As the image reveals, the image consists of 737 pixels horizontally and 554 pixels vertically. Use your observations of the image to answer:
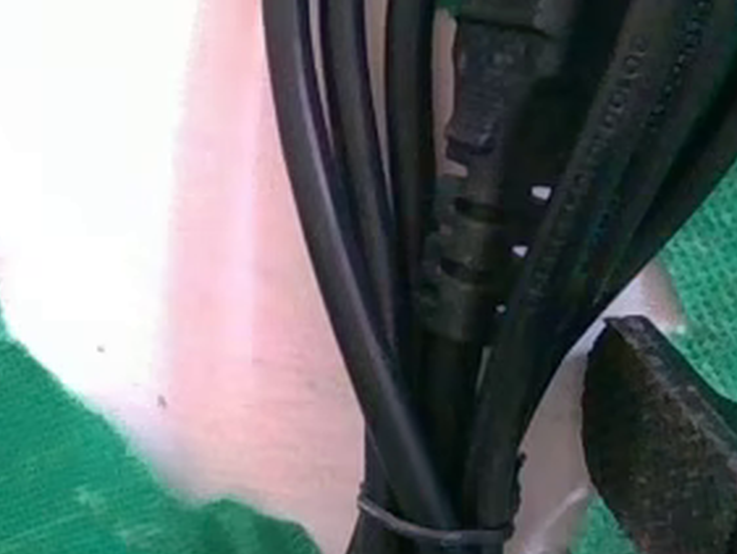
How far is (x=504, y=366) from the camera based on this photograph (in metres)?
0.144

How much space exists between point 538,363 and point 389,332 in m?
0.019

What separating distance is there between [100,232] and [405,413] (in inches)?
2.42

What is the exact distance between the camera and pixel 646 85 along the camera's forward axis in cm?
13.2

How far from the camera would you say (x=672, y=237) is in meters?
0.162

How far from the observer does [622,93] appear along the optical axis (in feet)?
0.433

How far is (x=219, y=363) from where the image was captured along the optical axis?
0.181 m

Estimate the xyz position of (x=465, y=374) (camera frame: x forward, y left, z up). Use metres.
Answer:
(0.150, -0.011, -0.012)

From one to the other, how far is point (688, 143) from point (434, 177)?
0.100 feet

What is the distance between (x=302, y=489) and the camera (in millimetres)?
184

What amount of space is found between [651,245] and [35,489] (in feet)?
0.360

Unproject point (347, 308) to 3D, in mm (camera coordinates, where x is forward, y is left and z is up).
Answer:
(148, 3, -4)

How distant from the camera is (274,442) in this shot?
183 mm

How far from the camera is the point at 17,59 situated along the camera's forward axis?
17.3cm

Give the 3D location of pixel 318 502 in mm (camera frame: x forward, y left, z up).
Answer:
(184, 9, -36)

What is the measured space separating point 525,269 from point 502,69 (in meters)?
0.024

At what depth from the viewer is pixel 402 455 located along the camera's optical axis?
0.482 ft
